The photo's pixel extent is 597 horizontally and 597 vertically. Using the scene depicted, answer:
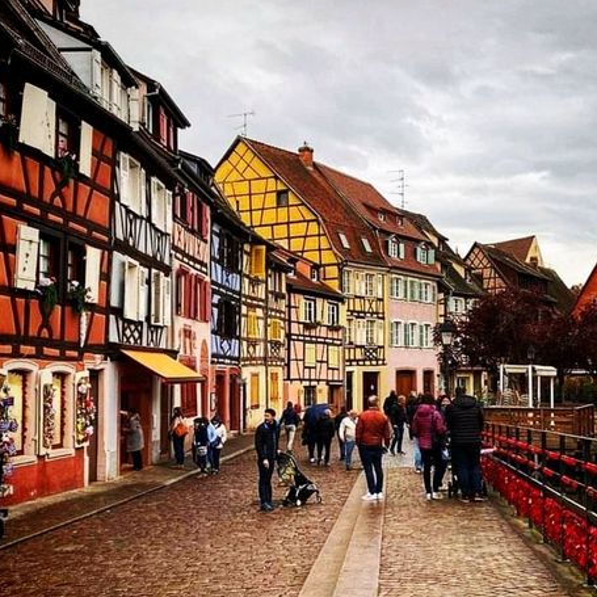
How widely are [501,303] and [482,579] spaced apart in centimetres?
4102

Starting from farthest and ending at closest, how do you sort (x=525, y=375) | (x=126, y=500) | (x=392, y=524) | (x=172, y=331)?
1. (x=525, y=375)
2. (x=172, y=331)
3. (x=126, y=500)
4. (x=392, y=524)

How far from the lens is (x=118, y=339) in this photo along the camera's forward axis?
2242cm

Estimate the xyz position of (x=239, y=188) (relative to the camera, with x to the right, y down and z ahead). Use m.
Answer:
(-3.28, -6.13, 55.33)

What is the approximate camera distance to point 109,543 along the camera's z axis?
484 inches

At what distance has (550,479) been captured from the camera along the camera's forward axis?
36.7ft

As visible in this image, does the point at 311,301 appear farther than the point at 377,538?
Yes

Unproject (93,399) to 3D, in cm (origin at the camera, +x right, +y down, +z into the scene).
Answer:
(-439, 217, 2124)

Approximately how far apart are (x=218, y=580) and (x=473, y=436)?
644 centimetres

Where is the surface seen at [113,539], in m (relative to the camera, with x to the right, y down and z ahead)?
(-2.38, 3.11, 12.65)

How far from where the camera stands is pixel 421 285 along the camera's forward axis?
61.8m

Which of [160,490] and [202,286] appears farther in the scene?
[202,286]

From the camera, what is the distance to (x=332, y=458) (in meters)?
28.0

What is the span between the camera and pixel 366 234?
5812 cm

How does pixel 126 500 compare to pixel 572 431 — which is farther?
pixel 572 431

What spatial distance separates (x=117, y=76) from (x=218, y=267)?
12614 mm

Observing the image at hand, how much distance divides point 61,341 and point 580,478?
12106 millimetres

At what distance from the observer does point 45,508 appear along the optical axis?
53.9 feet

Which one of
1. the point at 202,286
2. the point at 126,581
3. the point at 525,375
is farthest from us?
the point at 525,375

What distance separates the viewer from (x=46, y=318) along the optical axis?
60.1ft

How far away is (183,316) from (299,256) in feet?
79.8

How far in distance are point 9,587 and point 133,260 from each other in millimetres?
14148

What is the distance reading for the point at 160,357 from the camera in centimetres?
2519
